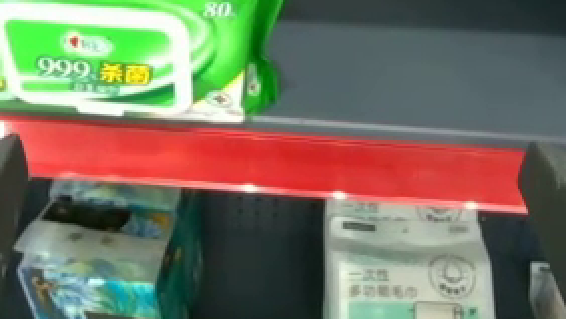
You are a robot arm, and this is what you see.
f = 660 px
The camera sees the point at 414,15 at a depth of 54 cm.
In the depth comparison of the point at 406,53 and the point at 237,217, the closer one is the point at 406,53.
The point at 133,127 lies at a distance from the point at 294,311 of about 43 cm.
Between the point at 133,127 and the point at 203,303, the one that comes first in depth is the point at 133,127.
The point at 294,311 has a depth from the camera of 77 cm.
